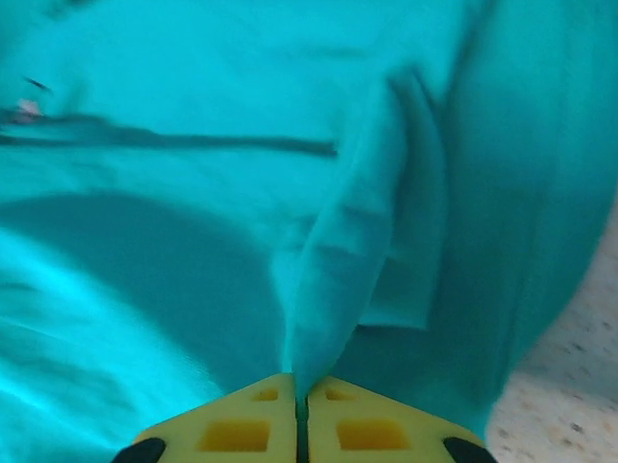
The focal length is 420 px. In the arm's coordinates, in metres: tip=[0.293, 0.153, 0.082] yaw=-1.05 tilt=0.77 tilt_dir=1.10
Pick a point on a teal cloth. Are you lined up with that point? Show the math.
Teal cloth: pixel (349, 179)
Where the gripper would land if it went straight down: (378, 363)
Offset right in the picture ≈ -0.004 m
Offset up in the picture ≈ 0.063 m
Picture right, in the arm's axes = (cos(yaw), sin(yaw)) = (cos(-1.05), sin(-1.05)) = (0.498, -0.867)
Picture up, in the arm's axes = (-sin(yaw), cos(yaw)) = (0.867, 0.498)
Move = offset right · picture right + offset up · picture up = -0.004 · (0.498, -0.867) + 0.063 · (0.867, 0.498) = (0.053, 0.035) m
Target = tip + move = (0.293, 0.153) + (0.053, 0.035) = (0.346, 0.188) m
Distance to move = √(0.053² + 0.035²) = 0.064 m
Lined up (within 0.02 m)? 0.064 ≥ 0.02, so no
